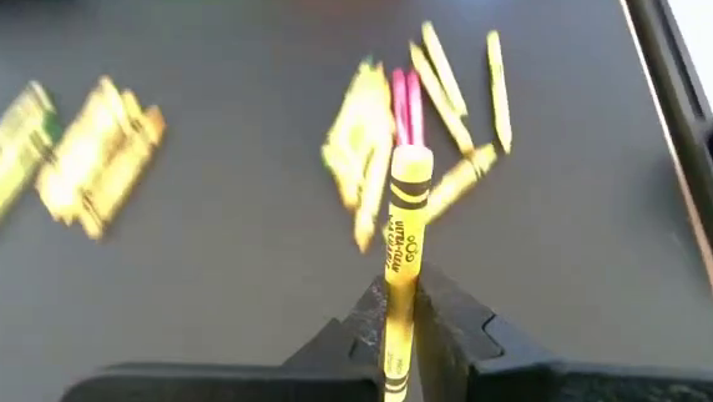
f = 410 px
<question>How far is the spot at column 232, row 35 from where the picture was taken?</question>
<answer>314 millimetres</answer>
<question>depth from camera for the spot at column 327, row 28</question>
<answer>315 millimetres</answer>
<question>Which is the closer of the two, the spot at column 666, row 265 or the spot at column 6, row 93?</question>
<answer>the spot at column 666, row 265</answer>
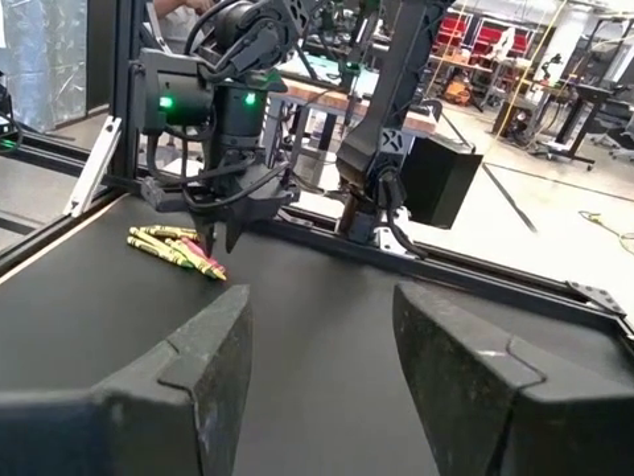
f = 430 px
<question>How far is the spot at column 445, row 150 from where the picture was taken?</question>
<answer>2651 millimetres</answer>
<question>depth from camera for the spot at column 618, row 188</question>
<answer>4971 millimetres</answer>
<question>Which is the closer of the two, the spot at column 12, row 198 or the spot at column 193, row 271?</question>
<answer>the spot at column 193, row 271</answer>
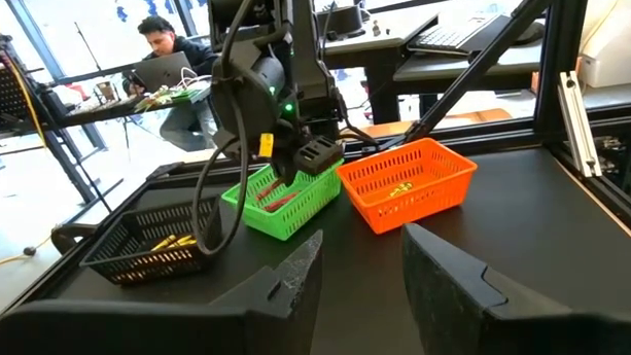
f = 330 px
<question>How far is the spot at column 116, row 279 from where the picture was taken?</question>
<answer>424 millimetres</answer>
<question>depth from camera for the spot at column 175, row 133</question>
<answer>2647 millimetres</answer>
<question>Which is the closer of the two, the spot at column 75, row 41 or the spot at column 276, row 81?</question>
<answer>the spot at column 276, row 81</answer>
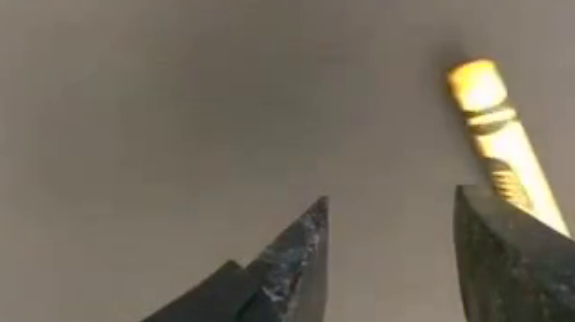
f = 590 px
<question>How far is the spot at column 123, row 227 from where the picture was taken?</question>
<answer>132 millimetres</answer>
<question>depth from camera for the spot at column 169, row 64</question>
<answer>122 millimetres</answer>
